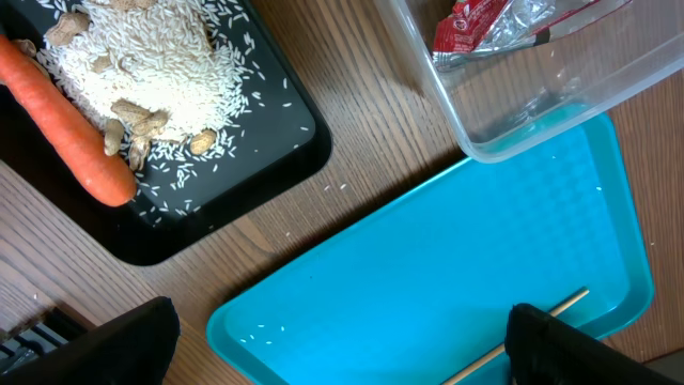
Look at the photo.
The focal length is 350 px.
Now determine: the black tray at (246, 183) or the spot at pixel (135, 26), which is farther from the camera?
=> the black tray at (246, 183)
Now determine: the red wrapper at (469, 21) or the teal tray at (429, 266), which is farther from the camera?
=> the teal tray
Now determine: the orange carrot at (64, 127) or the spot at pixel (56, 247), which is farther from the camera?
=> the spot at pixel (56, 247)
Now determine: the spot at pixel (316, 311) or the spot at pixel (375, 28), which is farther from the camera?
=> the spot at pixel (316, 311)
